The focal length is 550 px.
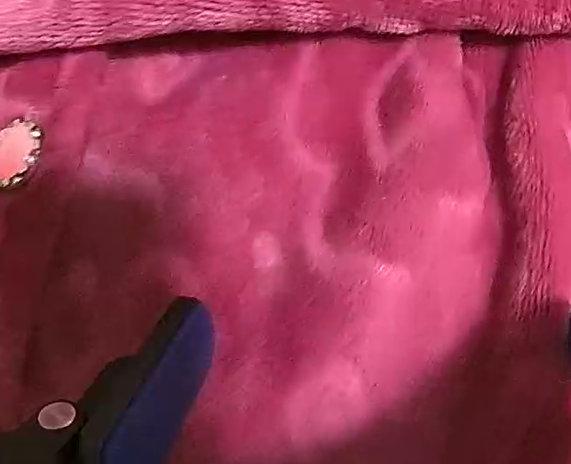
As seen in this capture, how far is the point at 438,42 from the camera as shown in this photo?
149 millimetres

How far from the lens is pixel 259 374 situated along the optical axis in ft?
0.447

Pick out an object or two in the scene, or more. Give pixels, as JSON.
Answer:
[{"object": "pink button", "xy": [14, 155]}]

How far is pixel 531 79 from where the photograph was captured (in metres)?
0.143

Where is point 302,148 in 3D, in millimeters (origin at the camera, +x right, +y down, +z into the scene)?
(5, -22, 149)

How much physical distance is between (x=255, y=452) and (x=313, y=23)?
120 millimetres

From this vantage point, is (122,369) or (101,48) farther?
(101,48)

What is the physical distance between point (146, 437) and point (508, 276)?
9.5 cm

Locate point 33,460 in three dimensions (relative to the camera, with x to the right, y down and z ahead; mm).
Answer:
(-40, 36, 75)

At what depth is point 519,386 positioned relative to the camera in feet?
0.413

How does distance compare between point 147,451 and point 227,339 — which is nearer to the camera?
point 147,451

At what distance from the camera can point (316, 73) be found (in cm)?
15.4

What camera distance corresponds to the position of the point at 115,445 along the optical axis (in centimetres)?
7.9

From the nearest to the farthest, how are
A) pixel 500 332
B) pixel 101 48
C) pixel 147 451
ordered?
1. pixel 147 451
2. pixel 500 332
3. pixel 101 48

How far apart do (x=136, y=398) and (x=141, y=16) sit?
0.381 ft

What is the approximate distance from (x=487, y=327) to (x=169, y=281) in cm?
8.4

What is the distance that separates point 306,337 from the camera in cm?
13.6

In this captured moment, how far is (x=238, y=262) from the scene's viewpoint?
144 millimetres
